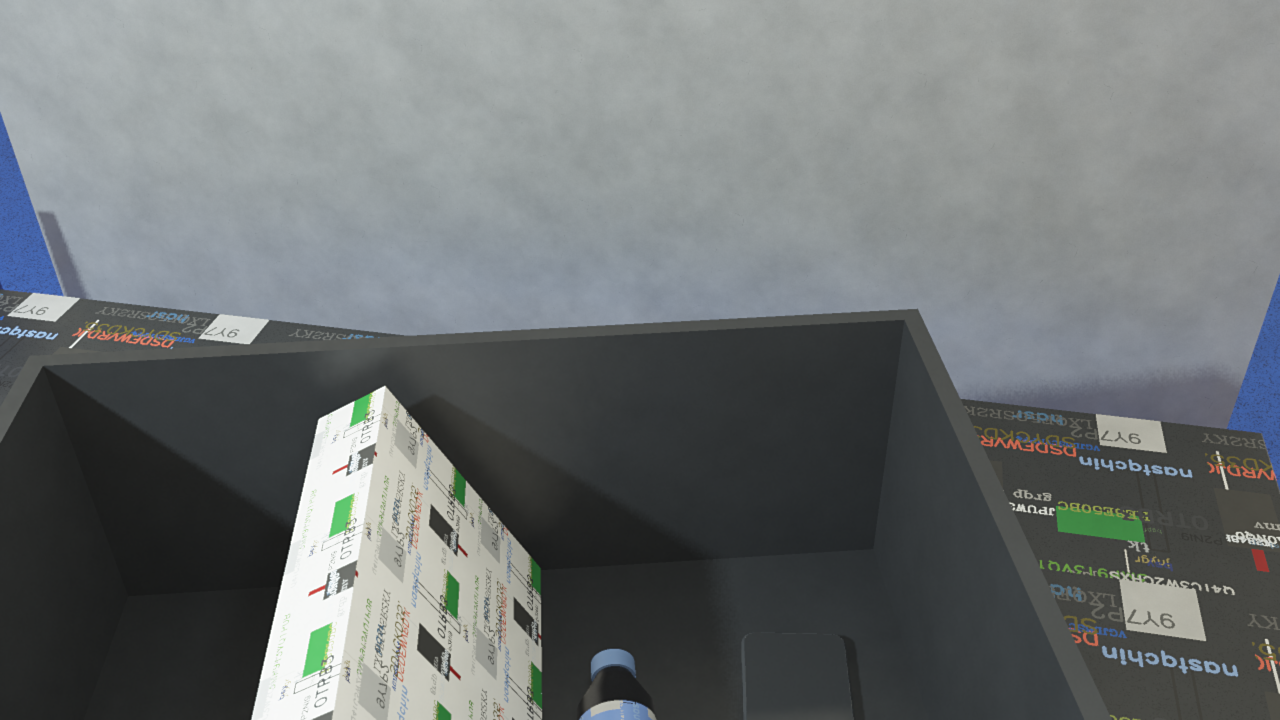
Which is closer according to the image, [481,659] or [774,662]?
[481,659]

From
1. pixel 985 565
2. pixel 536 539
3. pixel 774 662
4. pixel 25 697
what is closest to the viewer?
pixel 985 565

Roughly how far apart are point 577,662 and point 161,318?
636 mm

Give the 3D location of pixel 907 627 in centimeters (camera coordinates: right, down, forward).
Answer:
(19.0, 19.0, 86.8)

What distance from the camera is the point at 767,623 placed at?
0.90 m

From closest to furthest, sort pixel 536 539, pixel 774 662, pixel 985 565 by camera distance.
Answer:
pixel 985 565, pixel 774 662, pixel 536 539

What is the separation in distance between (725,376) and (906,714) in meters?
0.26

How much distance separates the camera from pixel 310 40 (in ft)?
3.86

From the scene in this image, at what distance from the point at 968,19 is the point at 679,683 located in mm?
601

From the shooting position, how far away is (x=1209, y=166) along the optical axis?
3.490 feet

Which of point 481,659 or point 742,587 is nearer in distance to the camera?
point 481,659

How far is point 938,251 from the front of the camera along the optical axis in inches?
45.93

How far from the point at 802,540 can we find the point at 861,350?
0.18 metres

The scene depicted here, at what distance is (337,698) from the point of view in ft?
1.97

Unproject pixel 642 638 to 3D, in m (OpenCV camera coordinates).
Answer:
(0.002, 0.203, 0.888)

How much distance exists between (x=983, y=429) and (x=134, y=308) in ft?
2.80

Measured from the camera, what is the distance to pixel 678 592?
36.39 inches

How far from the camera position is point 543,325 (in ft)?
4.32

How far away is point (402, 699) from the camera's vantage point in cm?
65.4

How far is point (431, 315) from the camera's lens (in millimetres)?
1342

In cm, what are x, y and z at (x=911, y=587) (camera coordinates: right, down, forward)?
(19.0, 15.9, 85.2)

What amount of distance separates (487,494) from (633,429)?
121mm
